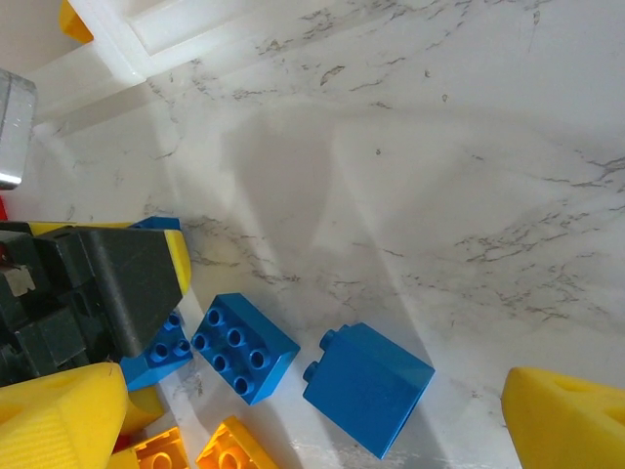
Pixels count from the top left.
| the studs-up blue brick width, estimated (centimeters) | 3.5 |
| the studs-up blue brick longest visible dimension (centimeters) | 5.0 |
